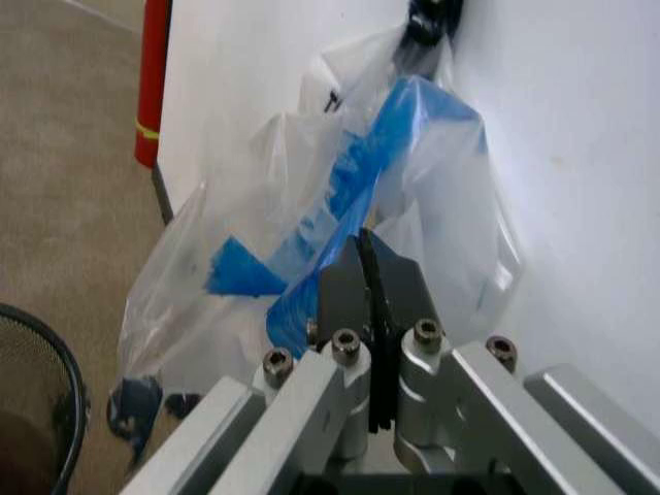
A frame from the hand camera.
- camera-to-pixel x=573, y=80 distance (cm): 20.7
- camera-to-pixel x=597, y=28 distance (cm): 19.8
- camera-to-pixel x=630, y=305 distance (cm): 19.0
